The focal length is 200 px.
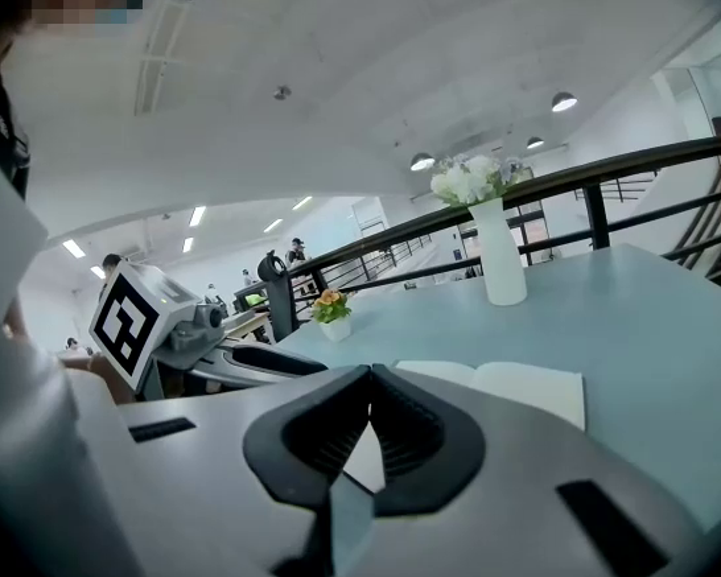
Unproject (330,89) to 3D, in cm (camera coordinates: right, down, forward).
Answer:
(-53.3, -308.9, 225.8)

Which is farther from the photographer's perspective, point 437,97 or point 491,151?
point 491,151

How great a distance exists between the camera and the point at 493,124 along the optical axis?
11.259 ft

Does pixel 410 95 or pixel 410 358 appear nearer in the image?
pixel 410 358

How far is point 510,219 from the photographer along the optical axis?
483.0 cm

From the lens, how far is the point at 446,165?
0.37 meters

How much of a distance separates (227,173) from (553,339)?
11.090 feet

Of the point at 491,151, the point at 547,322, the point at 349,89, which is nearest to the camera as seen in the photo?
the point at 547,322

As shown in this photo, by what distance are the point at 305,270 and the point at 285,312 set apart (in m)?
0.30

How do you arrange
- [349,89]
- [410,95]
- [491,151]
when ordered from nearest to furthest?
[349,89] < [410,95] < [491,151]

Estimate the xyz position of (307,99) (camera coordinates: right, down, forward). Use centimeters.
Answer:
(-89.9, -289.8, 230.3)

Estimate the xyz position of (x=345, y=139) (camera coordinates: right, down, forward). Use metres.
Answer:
(-0.353, -2.998, 3.416)

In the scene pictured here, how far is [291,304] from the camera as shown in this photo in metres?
1.11

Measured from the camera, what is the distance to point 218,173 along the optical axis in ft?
7.07

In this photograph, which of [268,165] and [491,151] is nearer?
[268,165]

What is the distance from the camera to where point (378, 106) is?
9.451ft

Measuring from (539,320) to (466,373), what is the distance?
186 millimetres

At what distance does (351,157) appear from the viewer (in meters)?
3.70

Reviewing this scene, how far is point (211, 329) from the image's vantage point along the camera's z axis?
0.17 metres

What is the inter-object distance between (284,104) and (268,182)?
1249 mm

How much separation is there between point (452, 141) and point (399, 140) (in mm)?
1609

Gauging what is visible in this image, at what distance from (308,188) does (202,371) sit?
12.329ft

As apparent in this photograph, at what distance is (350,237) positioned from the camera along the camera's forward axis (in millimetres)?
5700
